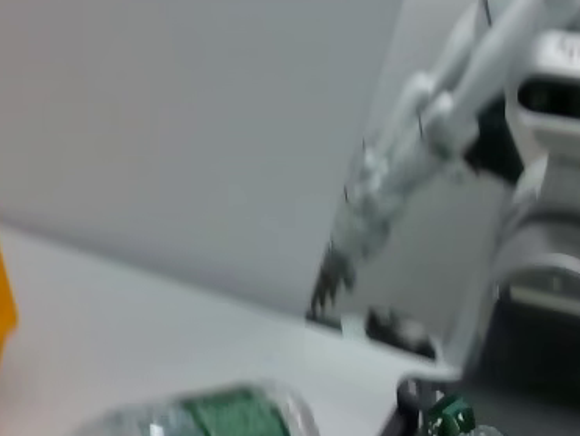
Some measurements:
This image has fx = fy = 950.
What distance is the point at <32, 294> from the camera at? 0.653 m
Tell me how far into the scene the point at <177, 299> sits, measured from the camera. 0.725 m
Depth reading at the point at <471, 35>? 1.998 m
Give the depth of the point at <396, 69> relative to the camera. 2.429 m
